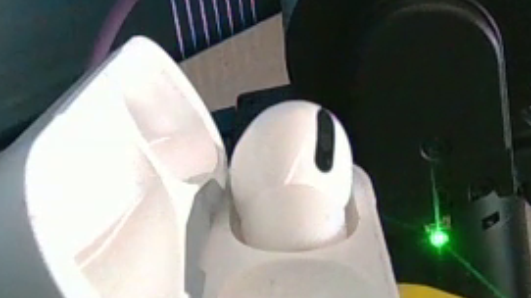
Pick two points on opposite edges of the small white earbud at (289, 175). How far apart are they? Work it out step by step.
Real size ≈ 1.4 cm
Opposite edges: (230, 175), (351, 175)
Size in the image = 351 - 230 = 121 px
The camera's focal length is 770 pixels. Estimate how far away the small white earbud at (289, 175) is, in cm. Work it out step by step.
Distance from the camera = focal length * real size / size in the image = 770 * 1.4 / 121 = 8.9 cm
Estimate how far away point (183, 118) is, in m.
0.10
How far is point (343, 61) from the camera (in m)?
0.16
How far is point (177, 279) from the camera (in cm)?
6.8
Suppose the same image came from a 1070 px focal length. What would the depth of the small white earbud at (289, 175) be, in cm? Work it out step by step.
Distance from the camera = focal length * real size / size in the image = 1070 * 1.4 / 121 = 12.4 cm
